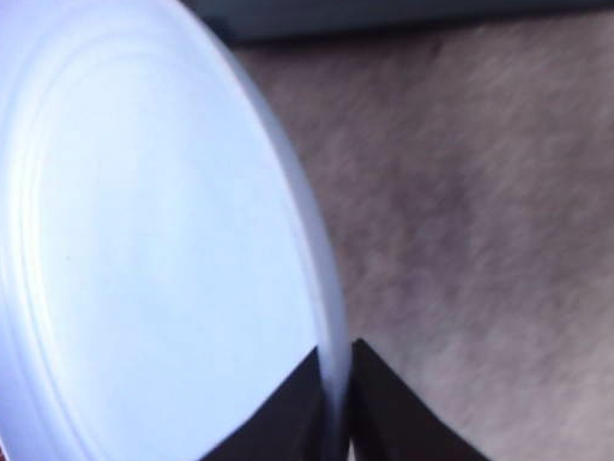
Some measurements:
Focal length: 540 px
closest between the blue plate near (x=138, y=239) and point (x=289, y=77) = The blue plate near (x=138, y=239).
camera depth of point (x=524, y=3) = 7.1 inches.
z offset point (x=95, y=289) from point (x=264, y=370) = 2.4 inches.
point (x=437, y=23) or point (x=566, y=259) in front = Point (x=566, y=259).
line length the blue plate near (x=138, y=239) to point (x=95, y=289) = 1.4 inches.
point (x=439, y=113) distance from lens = 8.2 inches.
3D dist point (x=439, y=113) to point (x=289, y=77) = 3.2 inches.
